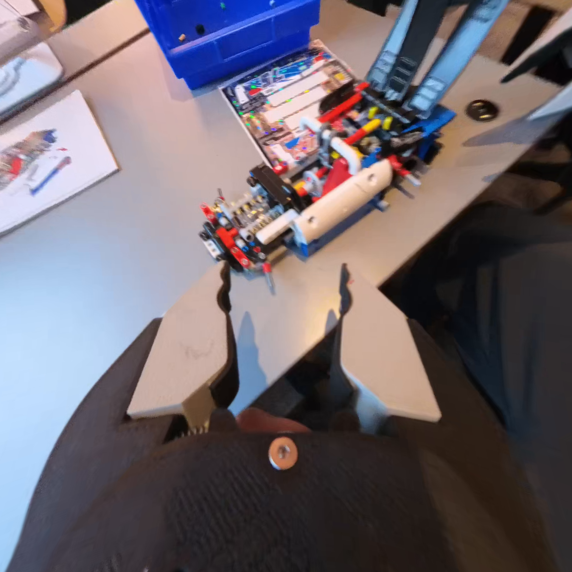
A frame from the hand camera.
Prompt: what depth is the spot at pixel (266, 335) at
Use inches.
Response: It's 8.5 inches away.

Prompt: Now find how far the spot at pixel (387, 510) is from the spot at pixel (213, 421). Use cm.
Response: Approximately 4.0 centimetres.

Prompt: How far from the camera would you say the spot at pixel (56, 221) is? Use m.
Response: Looks like 0.297 metres.

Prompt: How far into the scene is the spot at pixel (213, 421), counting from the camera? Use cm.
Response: Roughly 5.8 centimetres from the viewpoint.

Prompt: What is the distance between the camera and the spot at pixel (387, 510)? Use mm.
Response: The spot at pixel (387, 510) sits about 43 millimetres away.

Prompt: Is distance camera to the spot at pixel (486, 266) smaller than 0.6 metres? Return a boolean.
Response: true

